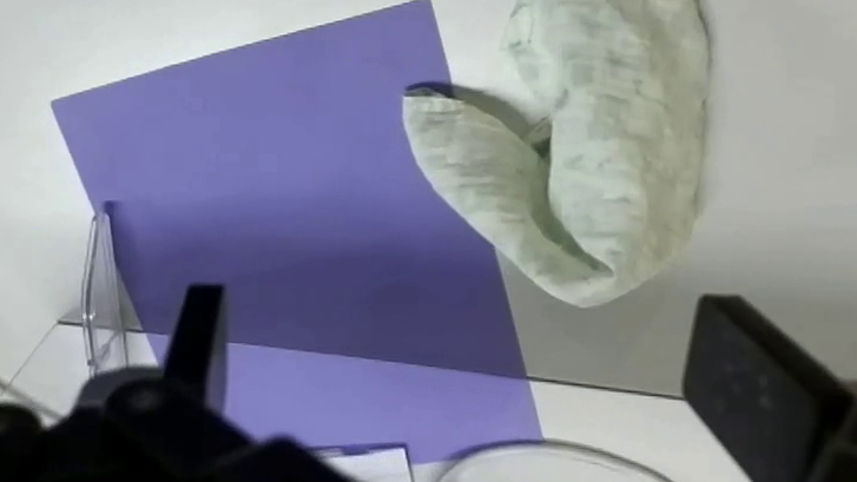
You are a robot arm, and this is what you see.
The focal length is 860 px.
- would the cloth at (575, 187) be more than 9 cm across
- yes
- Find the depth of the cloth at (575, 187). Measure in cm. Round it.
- 45 cm
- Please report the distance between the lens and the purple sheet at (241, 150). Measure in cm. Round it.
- 57 cm
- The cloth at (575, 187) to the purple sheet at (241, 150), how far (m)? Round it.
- 0.22 m
